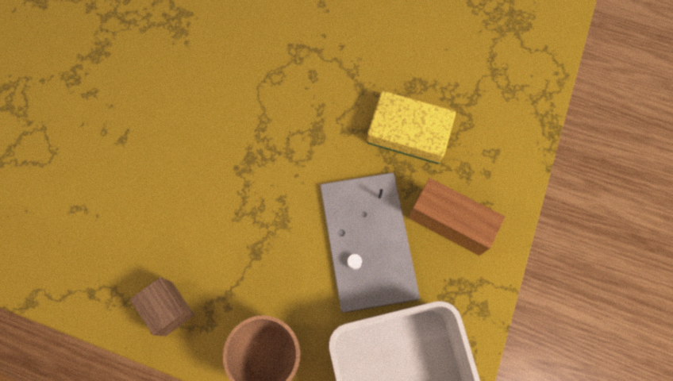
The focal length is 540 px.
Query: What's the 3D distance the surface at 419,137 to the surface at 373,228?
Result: 0.136 m
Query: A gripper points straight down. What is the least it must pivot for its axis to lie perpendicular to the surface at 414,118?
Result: 0°
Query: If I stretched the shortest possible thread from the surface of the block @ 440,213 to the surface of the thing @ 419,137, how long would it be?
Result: 0.041 m
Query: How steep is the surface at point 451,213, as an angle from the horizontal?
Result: 0°
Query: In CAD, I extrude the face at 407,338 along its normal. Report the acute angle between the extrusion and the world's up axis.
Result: 0°
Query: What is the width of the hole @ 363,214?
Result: 0.008 m
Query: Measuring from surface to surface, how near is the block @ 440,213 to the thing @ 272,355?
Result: 0.210 m
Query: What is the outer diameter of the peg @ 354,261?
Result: 0.018 m
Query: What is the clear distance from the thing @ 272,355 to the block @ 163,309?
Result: 0.067 m
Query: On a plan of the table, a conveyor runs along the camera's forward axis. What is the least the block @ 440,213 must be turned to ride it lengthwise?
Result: 60°
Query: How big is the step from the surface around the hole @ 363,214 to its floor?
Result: 0.004 m
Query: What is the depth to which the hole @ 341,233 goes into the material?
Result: 0.004 m
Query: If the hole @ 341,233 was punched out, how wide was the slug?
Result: 0.010 m
